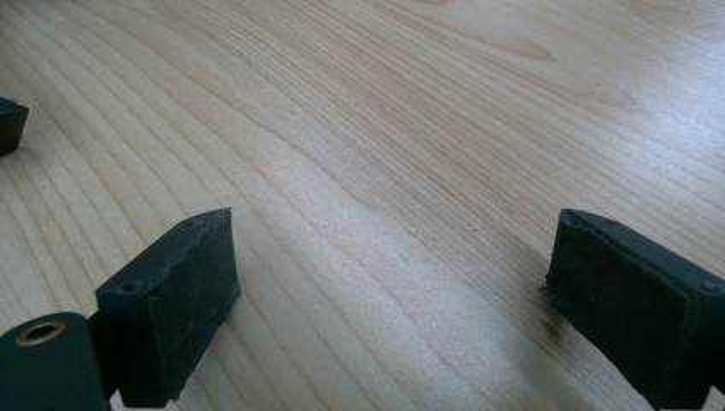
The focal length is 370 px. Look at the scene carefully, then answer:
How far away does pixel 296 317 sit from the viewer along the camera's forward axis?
3.75 inches

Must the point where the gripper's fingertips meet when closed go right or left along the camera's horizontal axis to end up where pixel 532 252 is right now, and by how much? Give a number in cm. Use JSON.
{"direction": "right", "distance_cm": 3.9}

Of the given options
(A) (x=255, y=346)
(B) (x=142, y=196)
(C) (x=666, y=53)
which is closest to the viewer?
(A) (x=255, y=346)

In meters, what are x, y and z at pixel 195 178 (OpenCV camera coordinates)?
(-0.052, -0.008, 0.115)

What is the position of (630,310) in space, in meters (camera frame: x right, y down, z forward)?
(0.048, 0.019, 0.066)

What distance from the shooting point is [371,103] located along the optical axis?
0.426ft

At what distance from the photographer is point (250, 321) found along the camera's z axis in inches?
3.74

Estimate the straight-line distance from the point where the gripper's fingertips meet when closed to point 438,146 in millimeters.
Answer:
32

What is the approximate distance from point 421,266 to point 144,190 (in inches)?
3.40

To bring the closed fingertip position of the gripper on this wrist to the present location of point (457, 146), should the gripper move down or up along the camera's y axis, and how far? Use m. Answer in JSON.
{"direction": "up", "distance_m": 0.026}

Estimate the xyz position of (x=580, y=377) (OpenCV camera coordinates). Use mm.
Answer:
(52, 41, 88)

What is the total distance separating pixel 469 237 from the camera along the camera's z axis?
0.106 m

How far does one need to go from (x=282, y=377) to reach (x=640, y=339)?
74 mm

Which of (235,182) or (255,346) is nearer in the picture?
(255,346)

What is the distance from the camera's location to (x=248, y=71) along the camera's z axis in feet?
0.453

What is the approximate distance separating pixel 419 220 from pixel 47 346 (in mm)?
85

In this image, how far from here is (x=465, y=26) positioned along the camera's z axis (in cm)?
15.0

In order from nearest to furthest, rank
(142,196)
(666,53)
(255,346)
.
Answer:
1. (255,346)
2. (142,196)
3. (666,53)

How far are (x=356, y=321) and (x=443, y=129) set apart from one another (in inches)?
2.71

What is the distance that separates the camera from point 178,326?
6.5cm

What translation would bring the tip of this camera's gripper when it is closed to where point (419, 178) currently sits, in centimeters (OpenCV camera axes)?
(0.9, -1.5, 0.3)

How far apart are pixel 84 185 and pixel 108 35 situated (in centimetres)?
7.3

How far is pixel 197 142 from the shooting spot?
12.2 centimetres

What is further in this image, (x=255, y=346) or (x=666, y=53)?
(x=666, y=53)

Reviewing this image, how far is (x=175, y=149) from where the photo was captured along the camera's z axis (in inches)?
4.75

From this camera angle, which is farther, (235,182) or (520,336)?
(235,182)

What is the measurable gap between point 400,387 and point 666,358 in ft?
0.171
